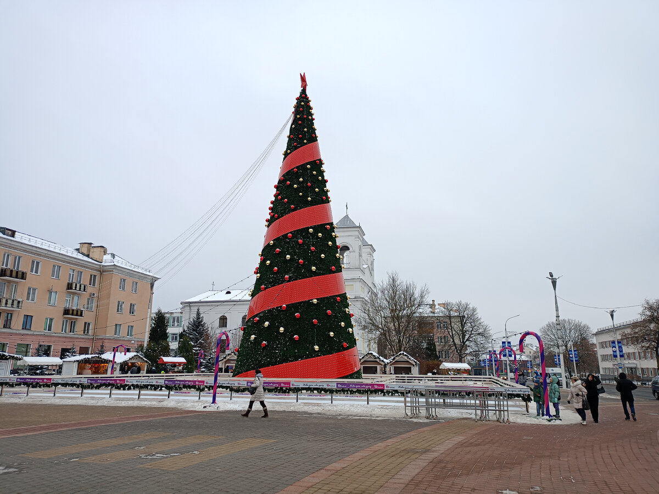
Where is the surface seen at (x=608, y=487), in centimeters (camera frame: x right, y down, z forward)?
(364, 315, 564)

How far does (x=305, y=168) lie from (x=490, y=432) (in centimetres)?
1281

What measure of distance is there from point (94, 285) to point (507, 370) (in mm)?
42079

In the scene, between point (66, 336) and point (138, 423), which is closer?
point (138, 423)

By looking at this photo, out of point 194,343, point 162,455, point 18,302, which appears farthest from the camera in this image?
point 194,343

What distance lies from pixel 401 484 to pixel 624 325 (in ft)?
280

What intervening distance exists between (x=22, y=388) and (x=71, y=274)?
71.6 feet

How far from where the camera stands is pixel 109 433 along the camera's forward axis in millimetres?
10117

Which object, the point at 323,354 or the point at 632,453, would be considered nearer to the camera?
the point at 632,453

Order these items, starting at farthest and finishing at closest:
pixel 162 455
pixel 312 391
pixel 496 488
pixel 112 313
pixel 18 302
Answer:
pixel 112 313 > pixel 18 302 > pixel 312 391 > pixel 162 455 > pixel 496 488

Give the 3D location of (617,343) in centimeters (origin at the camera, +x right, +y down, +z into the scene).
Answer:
(3115, 1042, 4669)

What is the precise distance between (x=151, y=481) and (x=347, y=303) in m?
13.4

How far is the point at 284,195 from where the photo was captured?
19.0m

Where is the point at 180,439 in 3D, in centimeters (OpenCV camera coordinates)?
(-315, 406, 912)

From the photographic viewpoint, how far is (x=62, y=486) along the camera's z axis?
5.59 m

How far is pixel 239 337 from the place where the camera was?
215 feet

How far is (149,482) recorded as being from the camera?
575 cm

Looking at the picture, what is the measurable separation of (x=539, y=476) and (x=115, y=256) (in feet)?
170

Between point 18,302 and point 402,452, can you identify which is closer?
point 402,452

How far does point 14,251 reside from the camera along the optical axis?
38219mm

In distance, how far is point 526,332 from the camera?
16016 mm

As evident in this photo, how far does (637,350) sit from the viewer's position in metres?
69.9

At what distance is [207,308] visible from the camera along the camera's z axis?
235 feet
